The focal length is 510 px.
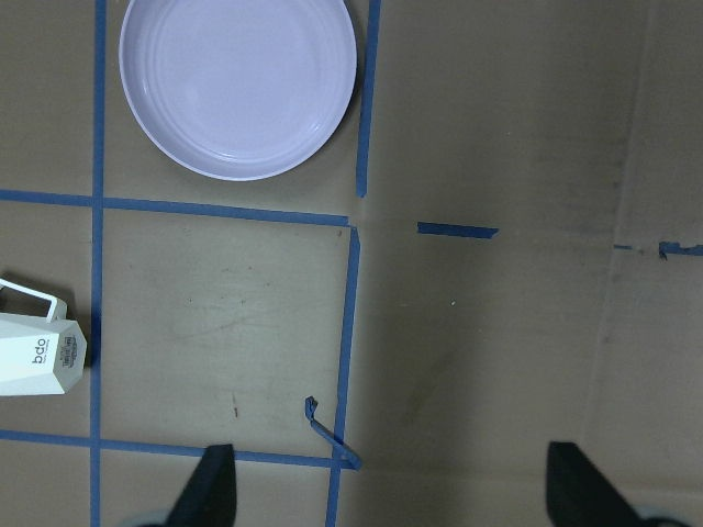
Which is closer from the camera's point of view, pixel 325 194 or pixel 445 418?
pixel 325 194

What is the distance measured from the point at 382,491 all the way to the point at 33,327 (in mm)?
358

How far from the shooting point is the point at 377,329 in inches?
19.07

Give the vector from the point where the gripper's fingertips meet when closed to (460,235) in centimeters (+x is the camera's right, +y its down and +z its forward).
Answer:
(8.5, -8.4, 30.9)

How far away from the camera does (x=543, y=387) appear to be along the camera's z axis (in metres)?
0.491

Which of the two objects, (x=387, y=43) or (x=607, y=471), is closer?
(x=387, y=43)

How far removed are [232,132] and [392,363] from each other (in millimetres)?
261

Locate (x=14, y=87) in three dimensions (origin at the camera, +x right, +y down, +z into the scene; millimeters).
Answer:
(-307, -158, 455)

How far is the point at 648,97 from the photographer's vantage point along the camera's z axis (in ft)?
1.474

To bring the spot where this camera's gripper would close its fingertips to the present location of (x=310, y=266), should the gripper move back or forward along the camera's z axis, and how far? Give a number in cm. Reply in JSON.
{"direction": "forward", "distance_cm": 31.5}

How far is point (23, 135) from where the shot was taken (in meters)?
0.461

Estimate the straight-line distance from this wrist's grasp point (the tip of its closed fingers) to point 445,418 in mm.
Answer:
358

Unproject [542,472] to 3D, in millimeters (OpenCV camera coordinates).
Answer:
(185, 209, 504)

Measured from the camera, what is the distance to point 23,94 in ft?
1.495

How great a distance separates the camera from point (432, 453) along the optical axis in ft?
1.650

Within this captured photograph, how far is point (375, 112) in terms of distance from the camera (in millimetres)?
454

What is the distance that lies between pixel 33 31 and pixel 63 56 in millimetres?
33

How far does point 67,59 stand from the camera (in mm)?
451

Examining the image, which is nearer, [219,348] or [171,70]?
[171,70]

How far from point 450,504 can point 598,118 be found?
0.396m

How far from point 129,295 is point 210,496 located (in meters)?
0.406

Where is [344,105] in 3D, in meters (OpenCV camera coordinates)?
(-0.010, -0.133, 0.430)

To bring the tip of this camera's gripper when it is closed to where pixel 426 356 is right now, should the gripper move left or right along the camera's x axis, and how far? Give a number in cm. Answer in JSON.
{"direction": "right", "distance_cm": 5.6}

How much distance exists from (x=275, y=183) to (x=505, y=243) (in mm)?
219

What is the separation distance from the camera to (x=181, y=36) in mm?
441
